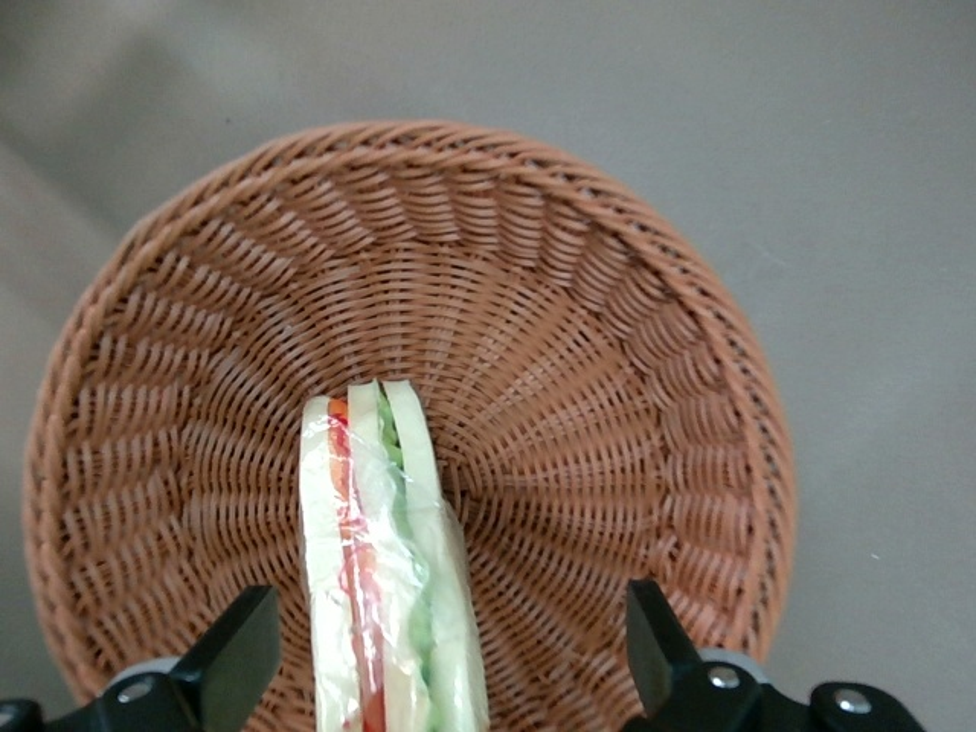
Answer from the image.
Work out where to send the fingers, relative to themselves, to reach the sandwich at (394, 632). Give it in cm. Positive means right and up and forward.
(-1.8, -3.0, +1.4)
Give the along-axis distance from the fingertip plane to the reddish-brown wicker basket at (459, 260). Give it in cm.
10.4
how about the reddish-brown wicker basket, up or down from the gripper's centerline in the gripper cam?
up
